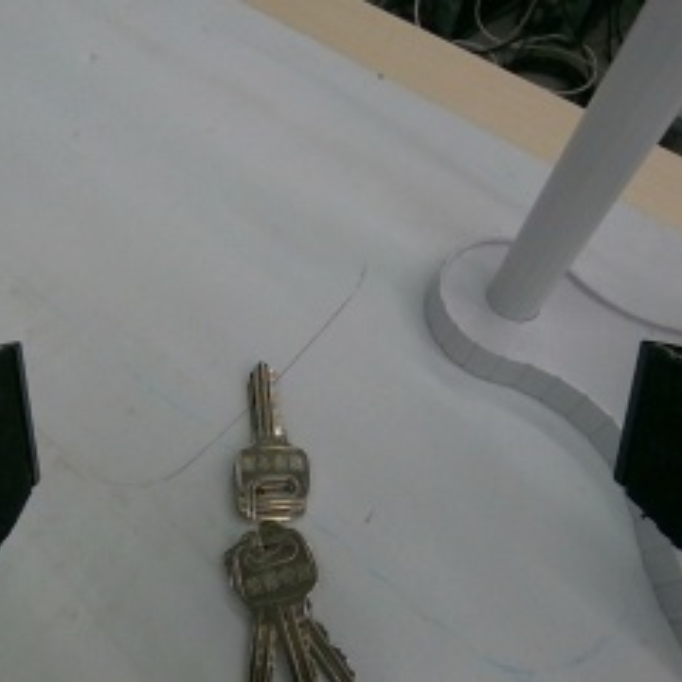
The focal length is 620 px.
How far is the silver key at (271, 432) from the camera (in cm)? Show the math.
Physical span ≈ 5.3 cm
Endpoints: (271, 370), (271, 518)
Apparent span = 518 − 370 = 148 px
Distance = focal length × physical span ÷ apparent span = 620 × 5.3 ÷ 148 = 22.2 cm
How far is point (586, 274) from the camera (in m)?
0.247
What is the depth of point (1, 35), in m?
0.325
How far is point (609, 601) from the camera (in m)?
0.189
